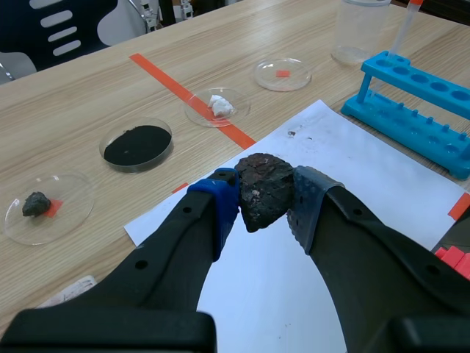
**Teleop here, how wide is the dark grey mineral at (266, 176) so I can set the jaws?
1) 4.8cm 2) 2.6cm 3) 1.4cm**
2)

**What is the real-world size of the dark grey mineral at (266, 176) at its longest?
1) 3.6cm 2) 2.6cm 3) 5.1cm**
1)

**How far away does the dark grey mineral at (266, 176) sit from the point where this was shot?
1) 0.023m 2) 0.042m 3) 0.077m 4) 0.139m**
4)

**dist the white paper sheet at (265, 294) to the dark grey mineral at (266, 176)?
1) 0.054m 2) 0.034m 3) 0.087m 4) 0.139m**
4)

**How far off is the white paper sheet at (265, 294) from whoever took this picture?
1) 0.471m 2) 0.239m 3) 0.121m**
2)

